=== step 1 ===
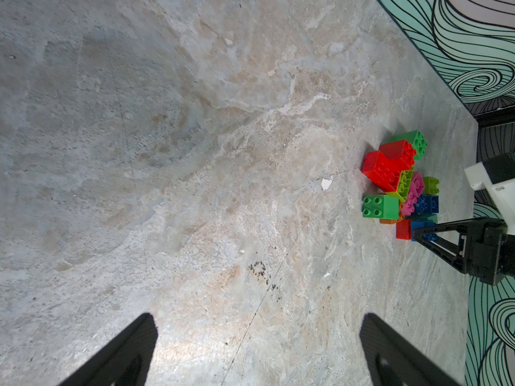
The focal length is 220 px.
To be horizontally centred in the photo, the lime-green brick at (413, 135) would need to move left.
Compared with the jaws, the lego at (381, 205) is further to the right in the image.
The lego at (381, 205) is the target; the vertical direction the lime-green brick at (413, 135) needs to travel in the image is down.
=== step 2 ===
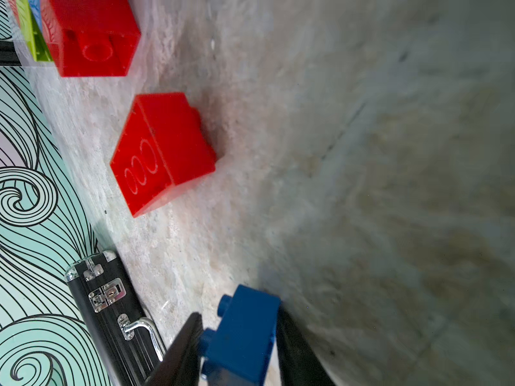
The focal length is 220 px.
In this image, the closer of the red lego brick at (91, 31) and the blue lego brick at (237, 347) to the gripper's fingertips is the blue lego brick.
